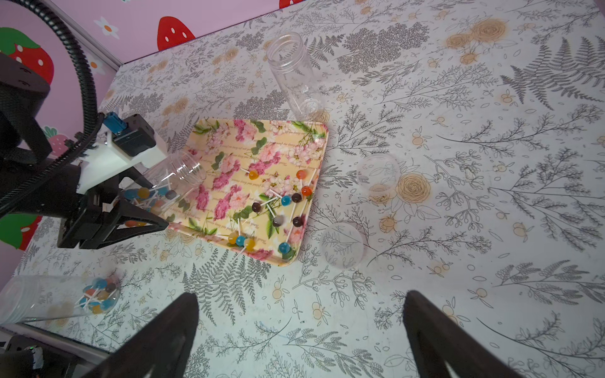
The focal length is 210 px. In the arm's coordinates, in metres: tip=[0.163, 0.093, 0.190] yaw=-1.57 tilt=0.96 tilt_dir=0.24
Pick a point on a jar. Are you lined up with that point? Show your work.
Jar: pixel (288, 59)
Spot straight below the gripper: (349, 300)
Offset right in the picture ≈ -0.037 m
Offset up in the picture ≈ 0.257 m
Picture right, in the arm's axes = (cos(yaw), sin(yaw)) = (cos(-1.57), sin(-1.57)) = (0.001, -1.000)
Picture up, in the arm's axes = (-sin(yaw), cos(yaw)) = (1.000, 0.001)
Move = offset right * picture right + offset up * picture up = -0.037 * (0.001, -1.000) + 0.257 * (1.000, 0.001) = (0.257, 0.037) m
Target = tip + move = (0.163, 0.093) + (0.257, 0.037) = (0.420, 0.130) m
Length of the move = sqrt(0.257^2 + 0.037^2) = 0.260 m
Lined up (within 0.02 m)? 0.260 >= 0.02, so no
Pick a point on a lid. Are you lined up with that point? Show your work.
Lid: pixel (341, 240)
Spot straight below the gripper: (349, 300)
Offset right in the picture ≈ -0.004 m
Offset up in the picture ≈ 0.066 m
Picture right, in the arm's axes = (cos(yaw), sin(yaw)) = (cos(-1.57), sin(-1.57)) = (0.001, -1.000)
Picture up, in the arm's axes = (-sin(yaw), cos(yaw)) = (1.000, 0.001)
Move = offset right * picture right + offset up * picture up = -0.004 * (0.001, -1.000) + 0.066 * (1.000, 0.001) = (0.066, 0.004) m
Target = tip + move = (0.163, 0.093) + (0.066, 0.004) = (0.229, 0.097) m
Length of the move = sqrt(0.066^2 + 0.004^2) = 0.066 m
Lined up (within 0.02 m)? 0.066 >= 0.02, so no
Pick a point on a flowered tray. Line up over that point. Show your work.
Flowered tray: pixel (234, 146)
Spot straight below the gripper: (349, 300)
Offset right in the picture ≈ -0.192 m
Offset up in the picture ≈ 0.244 m
Picture right, in the arm's axes = (cos(yaw), sin(yaw)) = (cos(-1.57), sin(-1.57)) = (0.001, -1.000)
Picture up, in the arm's axes = (-sin(yaw), cos(yaw)) = (1.000, 0.001)
Move = offset right * picture right + offset up * picture up = -0.192 * (0.001, -1.000) + 0.244 * (1.000, 0.001) = (0.244, 0.192) m
Target = tip + move = (0.163, 0.093) + (0.244, 0.192) = (0.407, 0.285) m
Length of the move = sqrt(0.244^2 + 0.192^2) = 0.310 m
Lined up before the move (within 0.02 m)? 0.310 >= 0.02, so no
